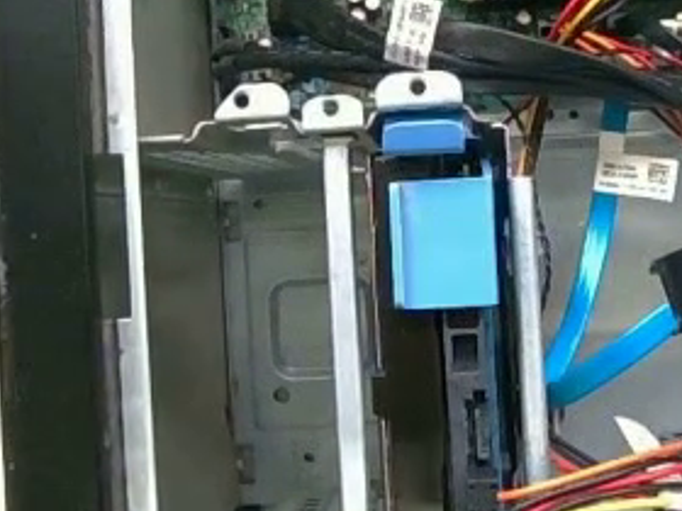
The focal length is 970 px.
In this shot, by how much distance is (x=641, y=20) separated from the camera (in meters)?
0.282

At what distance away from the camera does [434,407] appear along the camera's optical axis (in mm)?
201

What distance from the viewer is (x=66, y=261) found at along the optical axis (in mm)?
188

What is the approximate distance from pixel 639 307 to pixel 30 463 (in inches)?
8.92

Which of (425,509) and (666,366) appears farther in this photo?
(666,366)

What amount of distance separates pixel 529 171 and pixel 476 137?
0.085 meters

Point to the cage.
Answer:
[276, 410]

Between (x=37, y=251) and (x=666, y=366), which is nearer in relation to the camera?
(x=37, y=251)

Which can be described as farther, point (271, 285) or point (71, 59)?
point (271, 285)

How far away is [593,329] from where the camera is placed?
1.134ft

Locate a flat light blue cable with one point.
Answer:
(590, 298)

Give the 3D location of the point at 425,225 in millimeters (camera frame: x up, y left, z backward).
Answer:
(6, -17, -195)

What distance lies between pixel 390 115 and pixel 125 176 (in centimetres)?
5.4

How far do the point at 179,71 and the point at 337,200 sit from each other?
4.72 inches

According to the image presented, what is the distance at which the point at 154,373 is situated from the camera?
26.8cm

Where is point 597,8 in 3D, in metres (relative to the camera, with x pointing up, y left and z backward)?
(0.069, -0.072, -0.261)

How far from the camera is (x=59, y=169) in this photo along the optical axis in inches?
7.36

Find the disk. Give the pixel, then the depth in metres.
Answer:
[449, 337], 0.200 metres

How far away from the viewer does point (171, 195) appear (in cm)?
29.7

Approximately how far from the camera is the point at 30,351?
0.620 feet
